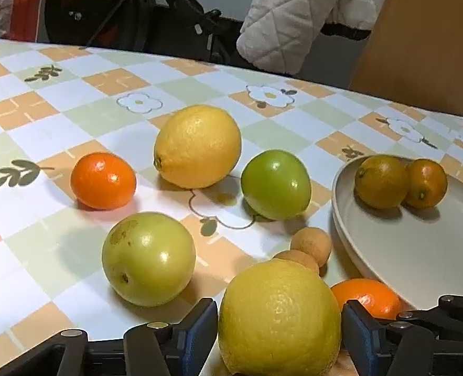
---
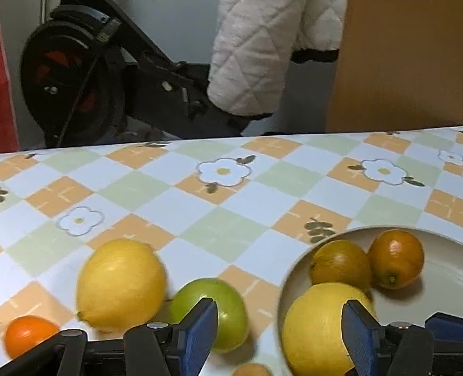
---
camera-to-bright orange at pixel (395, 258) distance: 0.249 m
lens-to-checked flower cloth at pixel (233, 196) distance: 0.374 m
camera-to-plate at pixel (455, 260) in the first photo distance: 0.273 m
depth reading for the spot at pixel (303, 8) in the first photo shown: 0.756 m
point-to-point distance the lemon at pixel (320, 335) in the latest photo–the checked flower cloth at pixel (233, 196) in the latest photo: 0.201 m
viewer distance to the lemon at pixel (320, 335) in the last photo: 0.190 m
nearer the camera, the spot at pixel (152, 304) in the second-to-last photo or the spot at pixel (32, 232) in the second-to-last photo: The spot at pixel (152, 304) in the second-to-last photo
